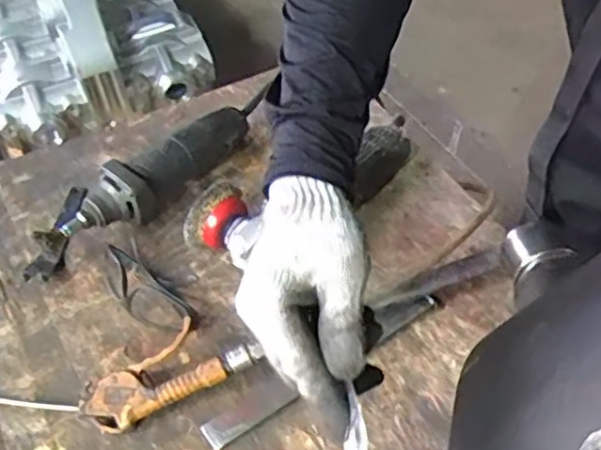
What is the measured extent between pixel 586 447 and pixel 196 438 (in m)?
0.368

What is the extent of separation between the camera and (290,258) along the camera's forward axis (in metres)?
0.368

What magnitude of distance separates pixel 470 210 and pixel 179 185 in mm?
343

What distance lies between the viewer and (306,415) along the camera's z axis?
0.605m

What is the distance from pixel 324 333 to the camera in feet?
1.178

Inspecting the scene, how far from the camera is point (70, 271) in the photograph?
0.725 m

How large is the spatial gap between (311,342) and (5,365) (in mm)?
423

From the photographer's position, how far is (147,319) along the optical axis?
67.8 cm

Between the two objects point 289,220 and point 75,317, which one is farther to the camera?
point 75,317

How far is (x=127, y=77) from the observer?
1.320m

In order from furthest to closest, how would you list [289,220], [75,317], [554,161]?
[75,317], [554,161], [289,220]

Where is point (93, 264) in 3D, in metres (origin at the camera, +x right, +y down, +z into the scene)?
(-0.231, 0.045, 0.723)

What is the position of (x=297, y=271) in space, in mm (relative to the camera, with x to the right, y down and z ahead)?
(-2, 27, 369)

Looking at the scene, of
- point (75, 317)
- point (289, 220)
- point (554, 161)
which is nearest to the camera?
point (289, 220)

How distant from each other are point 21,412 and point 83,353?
8.1cm

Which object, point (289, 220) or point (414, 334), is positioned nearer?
point (289, 220)

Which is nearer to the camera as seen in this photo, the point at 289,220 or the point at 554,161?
the point at 289,220

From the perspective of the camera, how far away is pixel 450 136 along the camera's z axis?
1.603 meters

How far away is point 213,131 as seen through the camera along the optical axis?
79.7cm

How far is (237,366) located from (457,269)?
0.251m

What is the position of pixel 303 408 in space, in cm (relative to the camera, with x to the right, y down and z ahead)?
(0.2, 17.4, 60.8)

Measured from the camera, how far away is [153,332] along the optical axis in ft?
2.198

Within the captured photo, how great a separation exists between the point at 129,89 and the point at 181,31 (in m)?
0.167
